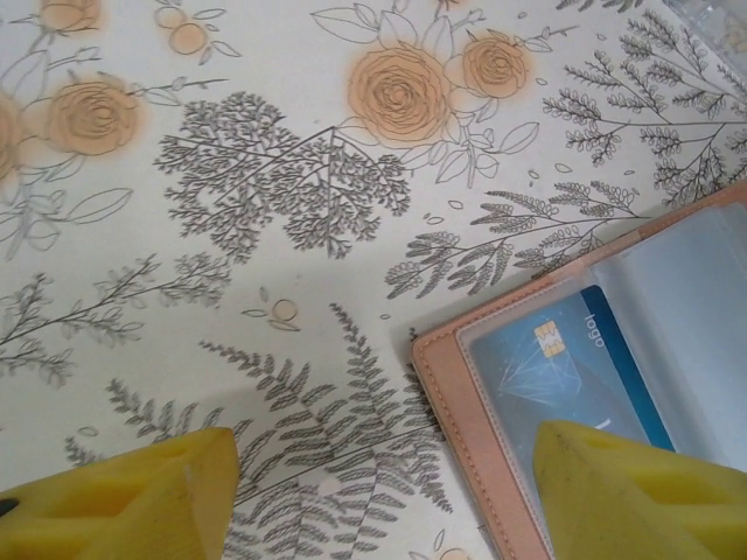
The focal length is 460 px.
Align with the brown cover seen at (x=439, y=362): left or right?
right
Are you pointing at the card holder seen at (x=634, y=294) closely enough that the miss is under 4 centimetres? True or false?
false
Along the tool's pointing axis, how far past the tip is the card holder seen at (x=634, y=294)? Report lengths in centimetres.
8.3
